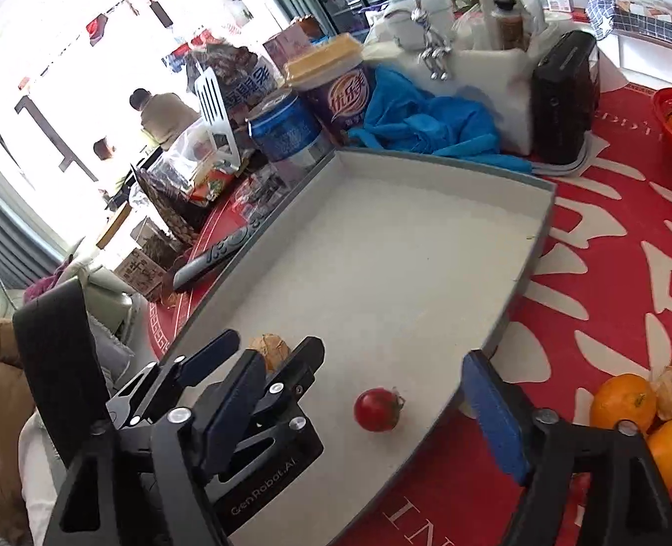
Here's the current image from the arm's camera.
(1) Please report the distance between the lens and point [351, 163]. Use cm. Just the number.
Solution: 27.7
(2) Which is at less depth: the black box @ [564, 97] or the blue can @ [286, 131]?
Solution: black box
(3) Looking at this photo, is the shallow white tray @ [360, 250] farther from the camera than the small red tomato @ [377, 409]? True or false?
Solution: true
(4) Okay, how far behind the blue cloth @ [425, 121] does point [314, 162] sit (cm)? Just the number.
Solution: 5.6
(5) If you measured from the camera, would the remote control @ [211, 260] or the purple cup @ [340, 92] be closer?
Solution: purple cup
